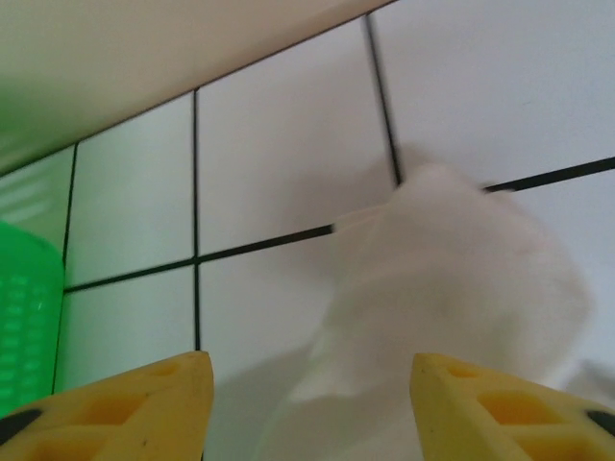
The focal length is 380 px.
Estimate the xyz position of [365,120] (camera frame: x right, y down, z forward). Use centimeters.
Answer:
(2.5, -4.7, 16.0)

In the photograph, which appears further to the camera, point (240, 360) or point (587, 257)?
point (240, 360)

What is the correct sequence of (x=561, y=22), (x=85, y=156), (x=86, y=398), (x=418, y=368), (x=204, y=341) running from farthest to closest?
(x=85, y=156) → (x=204, y=341) → (x=561, y=22) → (x=418, y=368) → (x=86, y=398)

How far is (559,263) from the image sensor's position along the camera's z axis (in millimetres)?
118

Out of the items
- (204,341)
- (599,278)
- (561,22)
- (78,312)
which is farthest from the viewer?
(78,312)

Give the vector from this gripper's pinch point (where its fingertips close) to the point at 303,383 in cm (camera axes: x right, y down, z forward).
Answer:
(-0.2, 2.3, 5.1)

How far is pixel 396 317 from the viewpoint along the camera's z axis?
0.446 ft

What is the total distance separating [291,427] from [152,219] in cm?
12.5

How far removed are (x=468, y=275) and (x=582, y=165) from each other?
51 mm

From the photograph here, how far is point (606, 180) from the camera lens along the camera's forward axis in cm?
11.8

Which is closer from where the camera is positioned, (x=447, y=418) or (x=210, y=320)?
(x=447, y=418)

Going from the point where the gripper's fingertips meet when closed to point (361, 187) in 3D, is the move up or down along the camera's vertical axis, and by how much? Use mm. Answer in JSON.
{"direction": "up", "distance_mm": 52}

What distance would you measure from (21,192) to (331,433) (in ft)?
0.86

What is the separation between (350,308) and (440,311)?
3.3 centimetres

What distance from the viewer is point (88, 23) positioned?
167 mm

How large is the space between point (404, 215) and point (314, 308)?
50mm

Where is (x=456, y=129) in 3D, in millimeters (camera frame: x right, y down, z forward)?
(57, -39, 143)

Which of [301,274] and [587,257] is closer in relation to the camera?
[587,257]

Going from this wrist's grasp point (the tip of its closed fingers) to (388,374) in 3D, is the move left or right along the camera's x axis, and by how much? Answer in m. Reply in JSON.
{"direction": "right", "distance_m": 0.028}

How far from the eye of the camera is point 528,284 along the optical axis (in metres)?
0.12

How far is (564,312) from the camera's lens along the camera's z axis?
11.5 cm

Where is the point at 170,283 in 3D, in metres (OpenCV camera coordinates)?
(-0.066, 0.025, 0.185)

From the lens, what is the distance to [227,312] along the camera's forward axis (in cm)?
16.7

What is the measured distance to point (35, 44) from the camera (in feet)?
0.57

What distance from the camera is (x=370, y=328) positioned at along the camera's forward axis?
0.14 metres

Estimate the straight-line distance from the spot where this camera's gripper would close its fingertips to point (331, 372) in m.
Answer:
0.05
